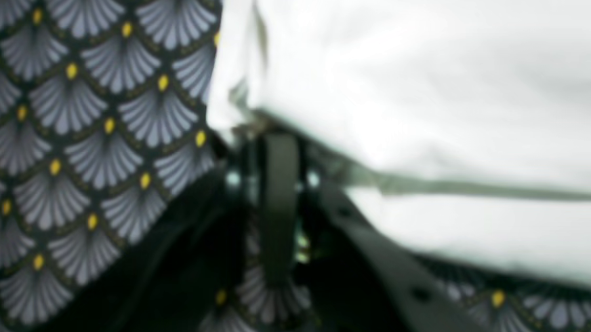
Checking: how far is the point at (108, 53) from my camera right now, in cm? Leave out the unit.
14
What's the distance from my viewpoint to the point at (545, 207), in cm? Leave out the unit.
13
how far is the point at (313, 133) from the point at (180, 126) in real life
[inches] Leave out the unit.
2
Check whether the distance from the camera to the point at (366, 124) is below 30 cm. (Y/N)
Y
